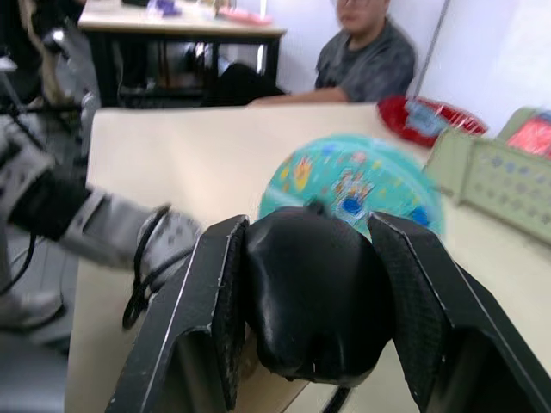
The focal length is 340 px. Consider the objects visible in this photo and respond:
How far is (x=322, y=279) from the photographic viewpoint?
0.243ft

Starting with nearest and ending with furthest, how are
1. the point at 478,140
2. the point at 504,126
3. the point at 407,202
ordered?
the point at 407,202 → the point at 478,140 → the point at 504,126

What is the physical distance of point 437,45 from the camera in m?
0.871

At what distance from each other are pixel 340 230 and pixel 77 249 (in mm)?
285

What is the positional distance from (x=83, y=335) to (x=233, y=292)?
27.8cm

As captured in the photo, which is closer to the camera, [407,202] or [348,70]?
[407,202]

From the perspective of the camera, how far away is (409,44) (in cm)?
97.4

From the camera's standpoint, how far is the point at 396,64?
98.8 centimetres

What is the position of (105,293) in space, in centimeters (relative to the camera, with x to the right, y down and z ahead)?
(-16.1, 8.6, 31.7)

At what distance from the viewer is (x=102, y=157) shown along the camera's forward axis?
51.5 centimetres

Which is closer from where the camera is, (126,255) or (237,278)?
(237,278)

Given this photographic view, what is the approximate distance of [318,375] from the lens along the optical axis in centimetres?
6.8

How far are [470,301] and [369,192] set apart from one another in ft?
0.667

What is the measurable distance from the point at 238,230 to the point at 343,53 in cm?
123.9

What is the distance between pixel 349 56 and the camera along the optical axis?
3.764ft

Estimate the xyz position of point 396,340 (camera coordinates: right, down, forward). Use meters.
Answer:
(0.028, 0.032, 0.077)

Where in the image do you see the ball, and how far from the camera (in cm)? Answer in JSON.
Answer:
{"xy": [355, 180], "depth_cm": 26.3}

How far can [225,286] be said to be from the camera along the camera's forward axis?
2.55 inches
